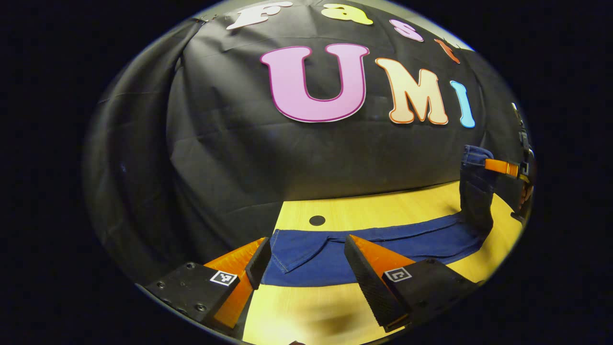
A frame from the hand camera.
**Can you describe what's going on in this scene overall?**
A fisheye view shows a gripper with black and orange fingers over a light wooden table with dark blue fabric lying across it. On the right, another orange-tipped gripper appears to be holding up part of the fabric. Behind the table hangs a black cloth decorated with colorful letters.

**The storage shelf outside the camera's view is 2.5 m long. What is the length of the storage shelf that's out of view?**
The storage shelf is 2.5 m long.

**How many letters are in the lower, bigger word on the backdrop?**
There are three letters in the lower word.

**If I drew a straight line from the wooden table located at (374, 208) to the surface at (359, 128), how long would it be? A rough figure will do.**
Approx. 32 centimetres.

**Please compare the surface at (351, 195) and the surface at (238, 148) and say which is nearer to the camera.**
The surface at (238, 148).

**whether the surface at (195, 182) is farther from the viewer than the surface at (359, 128)**
Yes.

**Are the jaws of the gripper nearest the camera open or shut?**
The gripper's jaws are open, with a gap between them.

